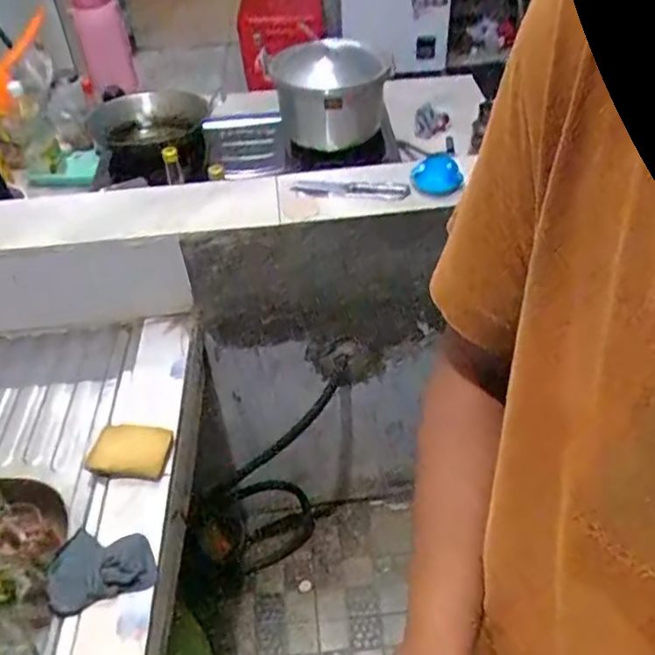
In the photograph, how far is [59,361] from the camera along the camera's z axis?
3.619ft

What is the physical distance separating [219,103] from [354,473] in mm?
974

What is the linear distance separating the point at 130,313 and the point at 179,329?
0.084 meters

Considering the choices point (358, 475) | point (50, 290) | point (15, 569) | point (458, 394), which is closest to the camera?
point (458, 394)

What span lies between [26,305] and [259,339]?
376 mm

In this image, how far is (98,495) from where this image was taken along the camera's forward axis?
84.7 cm

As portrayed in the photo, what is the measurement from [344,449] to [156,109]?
1.028 meters

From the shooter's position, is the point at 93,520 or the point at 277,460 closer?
the point at 93,520

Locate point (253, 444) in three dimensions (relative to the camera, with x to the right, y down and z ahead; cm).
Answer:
(-14.2, 22.4, 123.0)

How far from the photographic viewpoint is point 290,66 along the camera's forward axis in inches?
58.44

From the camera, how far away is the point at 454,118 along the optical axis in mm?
1881

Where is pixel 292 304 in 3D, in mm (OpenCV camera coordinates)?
(-61, -40, 1100)

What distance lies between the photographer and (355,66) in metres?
1.435

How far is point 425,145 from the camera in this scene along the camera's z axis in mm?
1774

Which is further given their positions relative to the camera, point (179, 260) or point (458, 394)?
point (179, 260)

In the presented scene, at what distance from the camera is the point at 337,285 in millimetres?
1093

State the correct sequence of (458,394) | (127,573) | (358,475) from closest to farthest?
1. (458,394)
2. (127,573)
3. (358,475)

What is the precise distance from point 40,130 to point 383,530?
1382mm

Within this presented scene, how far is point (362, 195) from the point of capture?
3.341ft

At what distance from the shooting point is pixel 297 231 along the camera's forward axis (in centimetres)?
99.7

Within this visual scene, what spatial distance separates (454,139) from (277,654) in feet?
4.505

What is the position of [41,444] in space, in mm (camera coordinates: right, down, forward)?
(-407, 166, 915)
